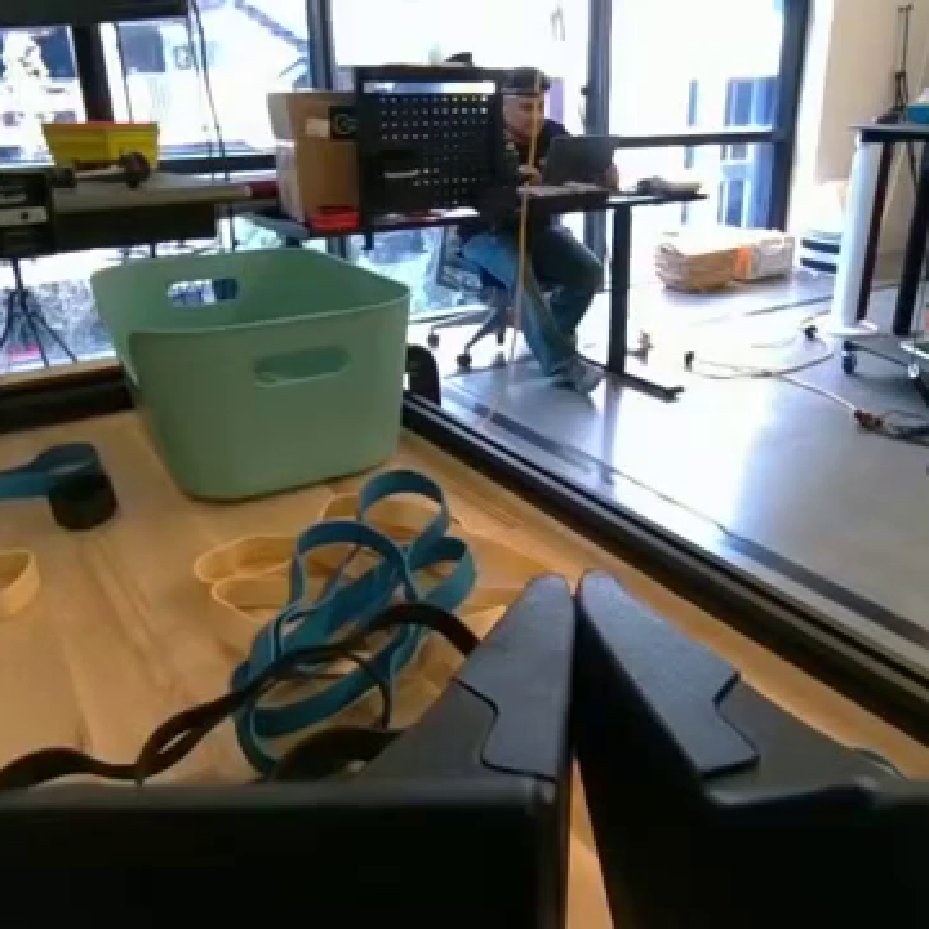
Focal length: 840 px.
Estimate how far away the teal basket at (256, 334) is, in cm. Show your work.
Physical span ≈ 16.9 cm
Opposite edges: (129, 384), (402, 362)
Apparent span = √((402 - 129)² + (384 - 362)²) = 274 px
Depth = focal length × physical span / apparent span = 840 × 16.9 / 274 = 51.8 cm
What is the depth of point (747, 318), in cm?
436.9
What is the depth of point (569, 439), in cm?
299.0
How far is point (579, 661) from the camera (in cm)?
8.3
